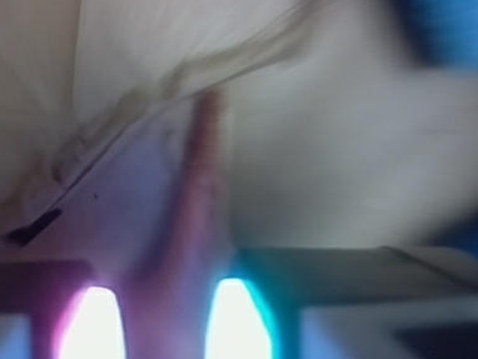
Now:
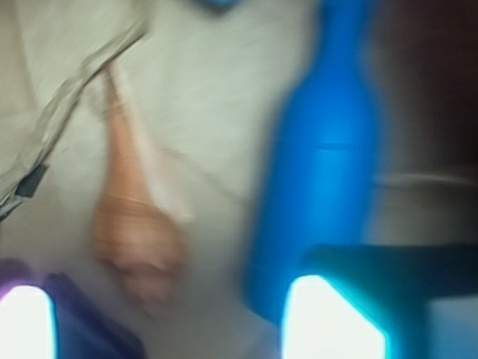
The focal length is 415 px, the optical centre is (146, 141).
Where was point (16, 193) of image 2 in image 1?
[1, 237]
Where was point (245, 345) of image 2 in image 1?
out of view
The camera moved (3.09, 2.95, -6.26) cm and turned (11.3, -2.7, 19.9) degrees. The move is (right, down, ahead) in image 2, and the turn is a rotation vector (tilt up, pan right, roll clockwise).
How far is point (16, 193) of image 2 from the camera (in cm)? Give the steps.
Match in image 1: (1, 237)
Lens distortion: small
Corrected for the turn = (1, 237) rotated by (-11.3, 2.7, -19.9) degrees = (70, 370)
Shift in y = 370 − 193 = 177 px
Pixels from centre = 370 − 141 = 229 px
Depth = (focal length × move down − pixels from centre × move ahead) ÷ shift = (415 × 2.95 − 229 × (-6.26)) ÷ 177 = (1224.25 − (-1433.54)) ÷ 177 = 2657.79 ÷ 177 = 15.0 cm
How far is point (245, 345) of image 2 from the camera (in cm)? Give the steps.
Match in image 1: out of view, so can't triangulate
Depth by eye ≈ 14.8 cm
